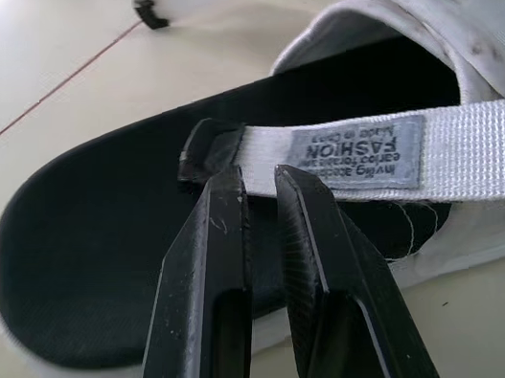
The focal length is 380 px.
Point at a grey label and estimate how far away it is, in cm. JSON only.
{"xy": [367, 155], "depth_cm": 10.1}
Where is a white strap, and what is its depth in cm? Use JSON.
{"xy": [473, 145], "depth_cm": 8.8}
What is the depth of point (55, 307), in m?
0.099
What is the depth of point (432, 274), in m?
0.112
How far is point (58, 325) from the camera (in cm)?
9.5
